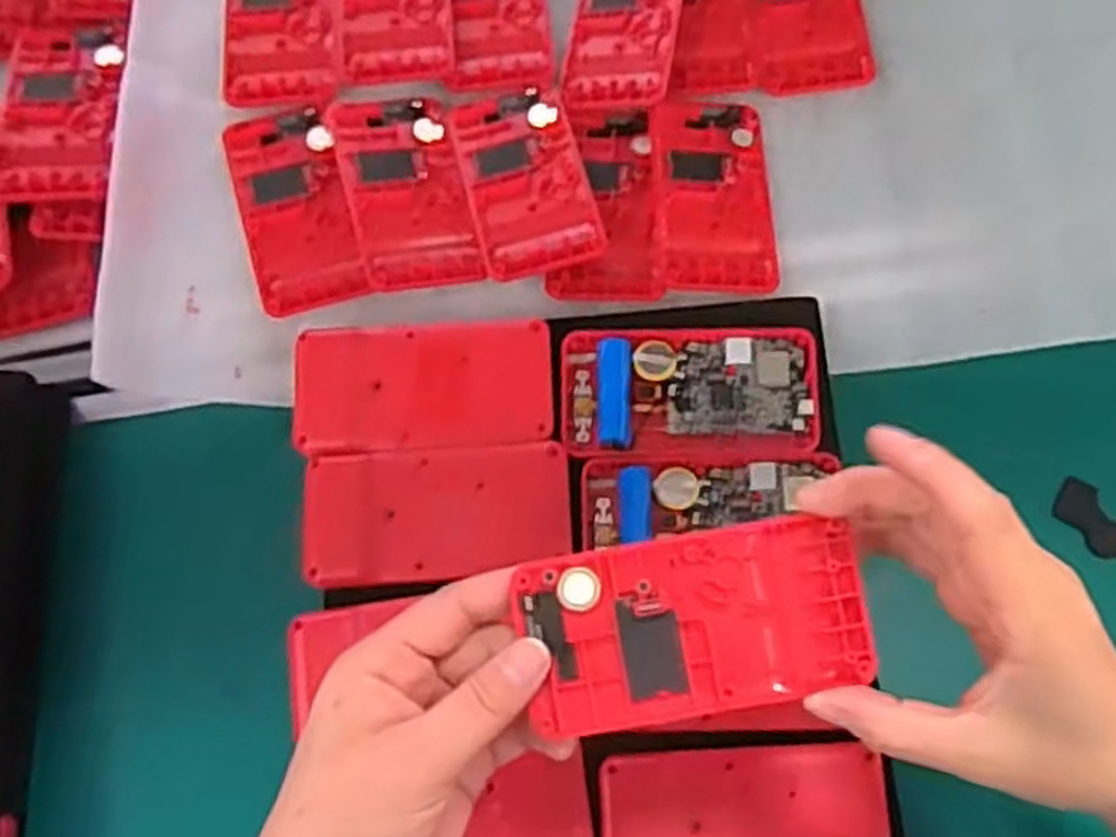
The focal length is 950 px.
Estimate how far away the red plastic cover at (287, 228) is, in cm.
49.2
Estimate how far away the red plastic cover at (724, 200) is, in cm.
49.8
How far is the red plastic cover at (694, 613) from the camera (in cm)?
33.0
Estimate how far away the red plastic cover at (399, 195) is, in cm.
49.3
